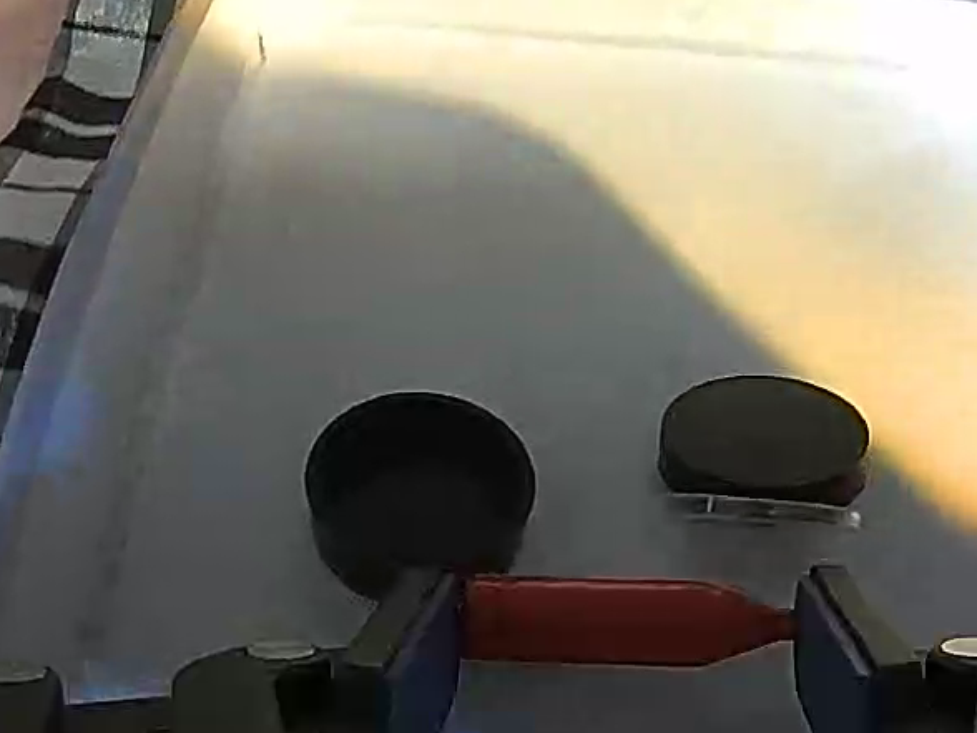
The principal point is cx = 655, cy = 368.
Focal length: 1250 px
1. With the camera at the origin and axes x right, y down, z forward, what are the coordinates of the open black round cup in cm?
(-3.2, 2.9, 18.0)
2. Report x, y, z in cm for the black round lid, relative to the camera, with axes x right, y down, z forward.
(2.1, 2.3, 19.8)
